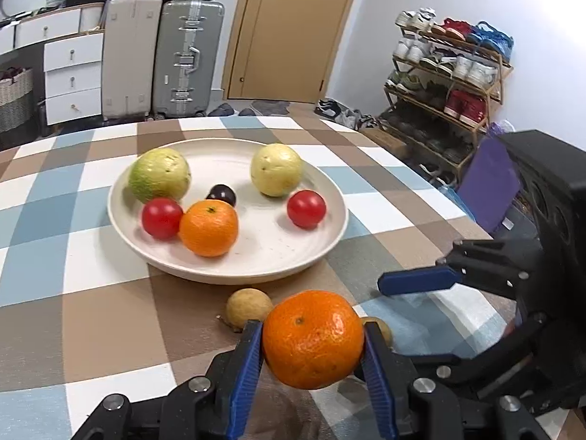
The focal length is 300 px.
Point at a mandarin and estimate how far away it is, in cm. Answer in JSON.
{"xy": [313, 333], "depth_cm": 10.3}
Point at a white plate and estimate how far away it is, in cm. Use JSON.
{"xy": [270, 248], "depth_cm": 22.2}
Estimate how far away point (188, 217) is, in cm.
17.9
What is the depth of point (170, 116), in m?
1.420
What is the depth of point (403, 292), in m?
0.208
